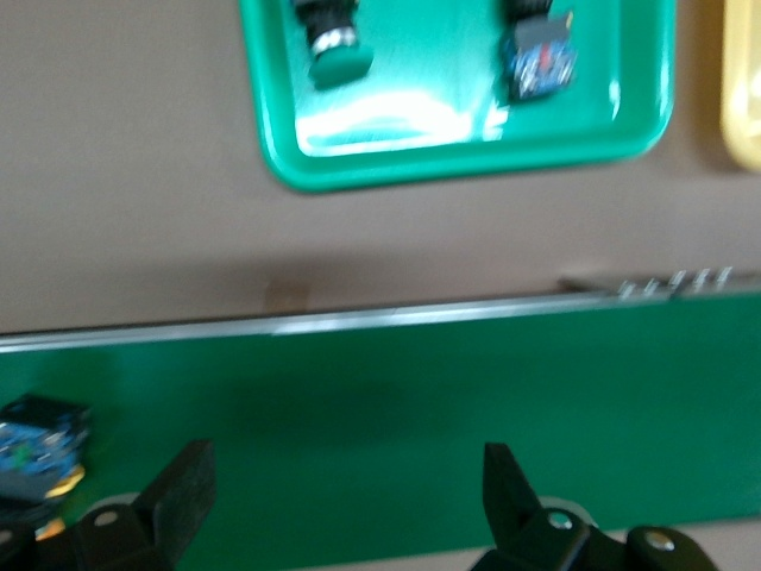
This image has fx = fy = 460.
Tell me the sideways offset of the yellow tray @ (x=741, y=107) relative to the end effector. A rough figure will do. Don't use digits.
two hundred thirty-three millimetres to the right
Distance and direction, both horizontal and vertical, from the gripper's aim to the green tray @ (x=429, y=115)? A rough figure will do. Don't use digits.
forty-two millimetres to the right, one hundred fifty-four millimetres up
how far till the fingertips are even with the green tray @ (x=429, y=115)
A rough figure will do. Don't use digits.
one hundred fifty millimetres
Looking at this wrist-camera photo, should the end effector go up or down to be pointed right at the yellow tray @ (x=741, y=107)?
up
